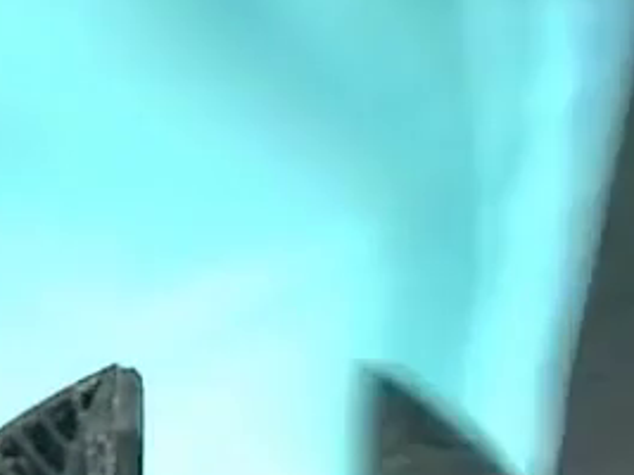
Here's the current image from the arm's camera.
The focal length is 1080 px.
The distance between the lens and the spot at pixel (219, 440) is 8.7 in.
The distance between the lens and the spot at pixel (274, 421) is 8.8 in.
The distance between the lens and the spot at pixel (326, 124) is 9.2 in.
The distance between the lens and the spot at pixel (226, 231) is 8.8 in.
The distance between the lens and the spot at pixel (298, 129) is 9.1 in.
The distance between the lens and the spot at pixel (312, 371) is 9.0 in.
